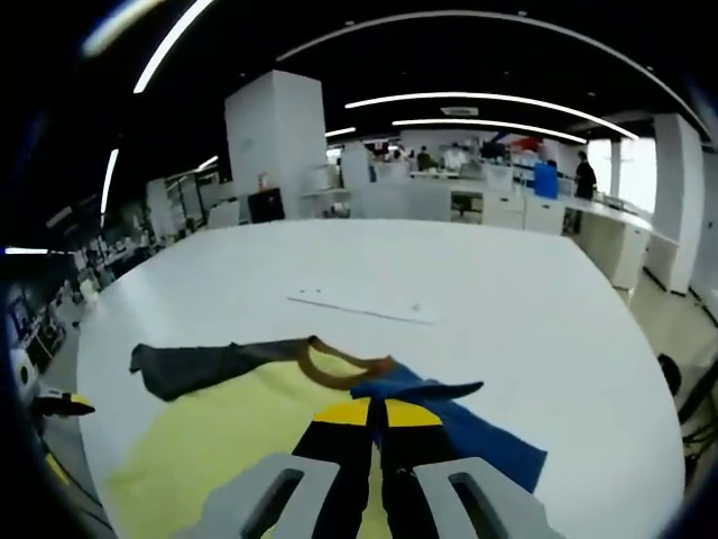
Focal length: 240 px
I'd like the distance from the camera to the blue sleeve @ 466,432.
Answer:
roughly 0.18 metres
i need the depth for the spot at pixel 189,192
Answer:
roughly 3.98 metres
How far does the spot at pixel 403,172 sit from the spot at pixel 189,192?
Answer:
roughly 4.97 metres
